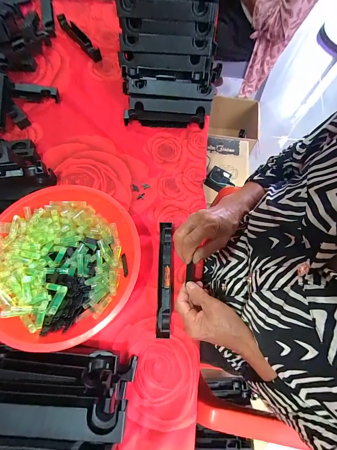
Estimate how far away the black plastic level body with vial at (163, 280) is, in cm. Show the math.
Edges: (167, 222), (163, 338)
Real size ~ 20.8 cm
Size in the image = sqrt((167 - 163)**2 + (338 - 222)**2) = 116 px
Focal length ~ 210 px
Distance from the camera = focal length * real size / size in the image = 210 * 20.8 / 116 = 37.7 cm
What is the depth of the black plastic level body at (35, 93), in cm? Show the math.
Edges: (11, 89), (59, 97)
Real size ~ 11.8 cm
Size in the image = sqrt((59 - 11)**2 + (97 - 89)**2) = 49 px
Distance from the camera = focal length * real size / size in the image = 210 * 11.8 / 49 = 50.6 cm
